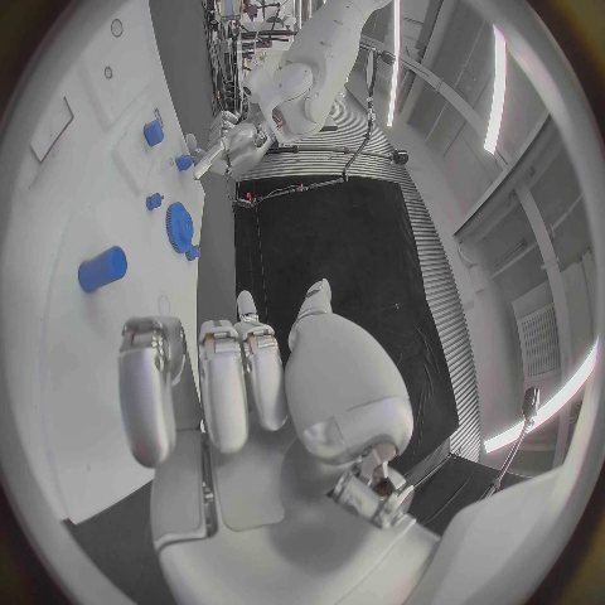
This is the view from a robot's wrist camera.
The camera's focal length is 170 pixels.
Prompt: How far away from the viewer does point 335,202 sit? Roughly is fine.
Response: 43 inches.

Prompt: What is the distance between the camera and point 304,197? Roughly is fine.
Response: 42 inches.

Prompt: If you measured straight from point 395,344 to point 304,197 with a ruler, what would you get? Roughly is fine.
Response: 38 inches.

